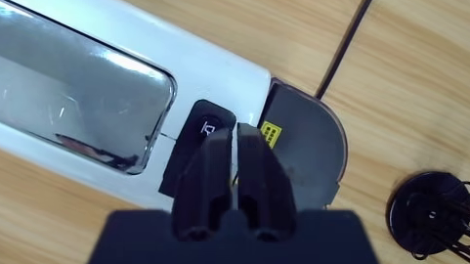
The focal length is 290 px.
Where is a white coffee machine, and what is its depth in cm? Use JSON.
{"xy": [41, 73], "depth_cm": 12.4}
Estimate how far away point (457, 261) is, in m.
0.39
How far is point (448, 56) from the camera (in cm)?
34.9
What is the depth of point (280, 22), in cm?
33.6
